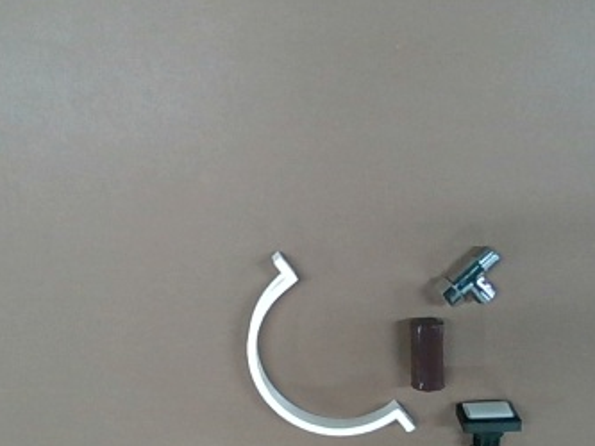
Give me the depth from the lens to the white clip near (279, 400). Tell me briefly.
Roughly 24.2 inches.
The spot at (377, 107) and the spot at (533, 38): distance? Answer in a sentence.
It comes to 5.5 inches.
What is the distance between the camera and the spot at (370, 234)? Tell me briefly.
24.3 inches, roughly.
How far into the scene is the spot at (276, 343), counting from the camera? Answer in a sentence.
It's roughly 24.7 inches from the lens.
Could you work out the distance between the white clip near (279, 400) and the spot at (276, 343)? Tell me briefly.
roughly 2.0 inches
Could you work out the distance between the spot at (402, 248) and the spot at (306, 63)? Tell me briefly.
Straight line: 7.1 inches.
